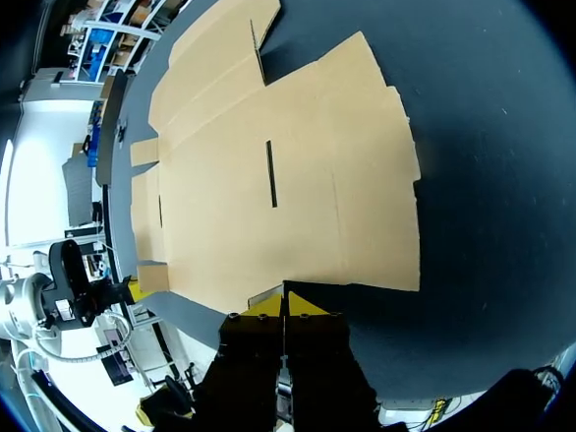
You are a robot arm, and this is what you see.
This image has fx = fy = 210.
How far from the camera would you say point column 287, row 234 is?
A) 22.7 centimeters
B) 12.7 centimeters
B

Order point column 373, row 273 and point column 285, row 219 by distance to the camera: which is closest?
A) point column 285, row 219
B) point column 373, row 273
B

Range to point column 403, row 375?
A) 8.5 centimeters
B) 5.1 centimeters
A

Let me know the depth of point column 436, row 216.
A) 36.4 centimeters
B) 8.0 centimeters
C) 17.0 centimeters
B

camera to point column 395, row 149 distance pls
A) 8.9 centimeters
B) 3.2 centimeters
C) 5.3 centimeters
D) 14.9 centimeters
A

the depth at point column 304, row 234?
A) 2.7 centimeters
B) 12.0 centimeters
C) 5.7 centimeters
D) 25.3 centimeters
B

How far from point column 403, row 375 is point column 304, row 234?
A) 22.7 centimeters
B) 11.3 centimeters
B

